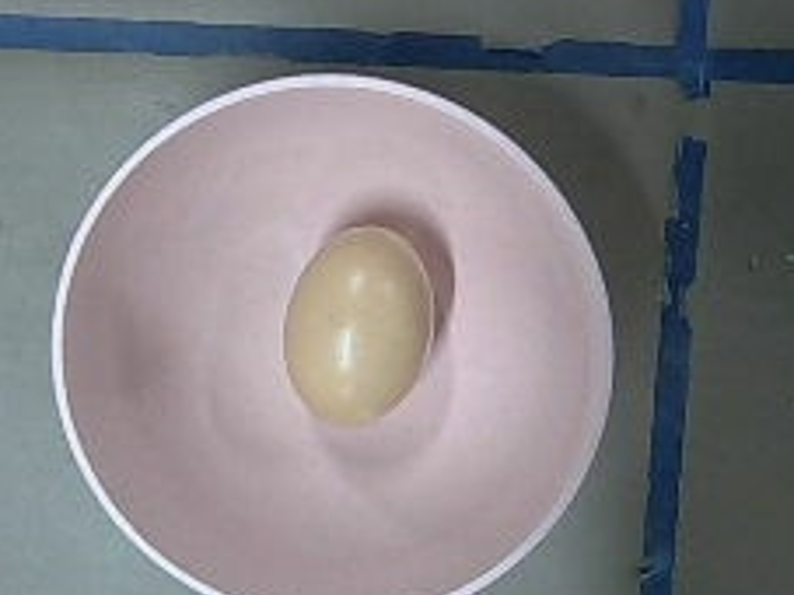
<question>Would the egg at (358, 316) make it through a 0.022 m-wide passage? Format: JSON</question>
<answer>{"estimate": false}</answer>
